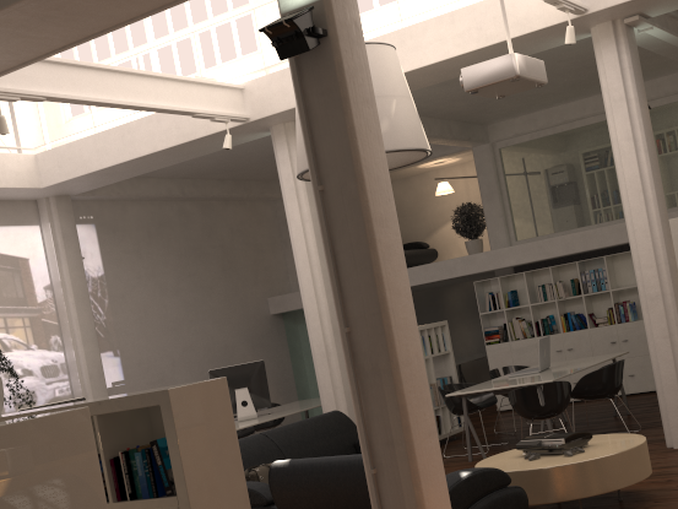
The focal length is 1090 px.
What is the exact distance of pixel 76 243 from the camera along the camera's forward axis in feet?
58.8

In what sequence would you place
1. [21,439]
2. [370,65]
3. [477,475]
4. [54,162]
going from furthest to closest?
1. [54,162]
2. [370,65]
3. [477,475]
4. [21,439]

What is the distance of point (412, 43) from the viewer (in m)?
13.2

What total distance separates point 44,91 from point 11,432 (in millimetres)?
6915

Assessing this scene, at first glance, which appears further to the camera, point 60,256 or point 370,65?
point 60,256

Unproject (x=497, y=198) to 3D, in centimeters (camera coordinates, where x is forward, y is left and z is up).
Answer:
(2040, -297, 106)

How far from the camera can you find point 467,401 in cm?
1499

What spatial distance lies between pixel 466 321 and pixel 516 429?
8.40m

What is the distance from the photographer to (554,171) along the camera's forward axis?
19.9 metres

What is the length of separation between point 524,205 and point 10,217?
905cm

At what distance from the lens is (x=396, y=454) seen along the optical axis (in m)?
7.02

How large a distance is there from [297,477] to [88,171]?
9.00 m

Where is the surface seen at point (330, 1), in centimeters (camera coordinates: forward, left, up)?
(718, 5, 163)

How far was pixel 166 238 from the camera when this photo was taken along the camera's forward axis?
20.2 m

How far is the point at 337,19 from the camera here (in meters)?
7.21

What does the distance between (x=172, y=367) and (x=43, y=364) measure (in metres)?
2.89

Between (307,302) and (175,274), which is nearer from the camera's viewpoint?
(307,302)

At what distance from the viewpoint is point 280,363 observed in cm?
2226

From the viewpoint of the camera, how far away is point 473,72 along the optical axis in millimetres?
9955

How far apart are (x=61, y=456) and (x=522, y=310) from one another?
15152 mm

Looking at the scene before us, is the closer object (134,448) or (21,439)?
(21,439)

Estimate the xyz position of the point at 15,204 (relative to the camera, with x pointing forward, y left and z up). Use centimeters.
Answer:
(1752, 506, 77)

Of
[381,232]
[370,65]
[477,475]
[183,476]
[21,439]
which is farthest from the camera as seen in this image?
[370,65]
